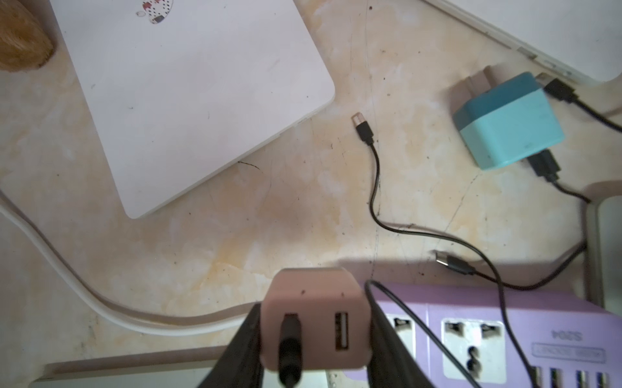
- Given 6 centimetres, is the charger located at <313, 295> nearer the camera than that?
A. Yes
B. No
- B
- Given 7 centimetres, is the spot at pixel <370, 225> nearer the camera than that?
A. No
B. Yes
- A
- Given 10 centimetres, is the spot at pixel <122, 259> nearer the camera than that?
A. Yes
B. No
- B
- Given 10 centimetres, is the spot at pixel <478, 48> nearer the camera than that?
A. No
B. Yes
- A
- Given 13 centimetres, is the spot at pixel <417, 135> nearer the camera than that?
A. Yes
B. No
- B
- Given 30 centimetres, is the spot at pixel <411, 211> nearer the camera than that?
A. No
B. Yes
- B
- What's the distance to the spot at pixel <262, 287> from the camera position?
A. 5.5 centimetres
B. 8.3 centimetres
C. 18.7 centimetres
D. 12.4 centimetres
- C
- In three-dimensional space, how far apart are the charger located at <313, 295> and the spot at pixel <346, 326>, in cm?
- 1.6 centimetres
